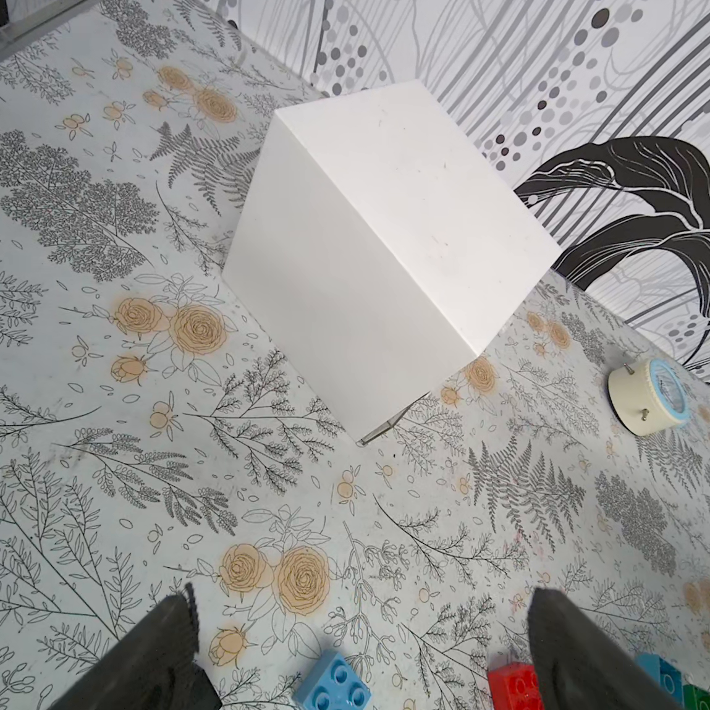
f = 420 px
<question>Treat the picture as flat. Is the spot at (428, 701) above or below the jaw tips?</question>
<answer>Below</answer>
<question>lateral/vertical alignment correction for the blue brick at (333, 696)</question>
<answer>Left by 0.013 m, down by 0.177 m</answer>
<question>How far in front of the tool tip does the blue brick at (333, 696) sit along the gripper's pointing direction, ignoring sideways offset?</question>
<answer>About 0.074 m</answer>
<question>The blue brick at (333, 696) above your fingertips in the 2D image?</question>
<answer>No</answer>
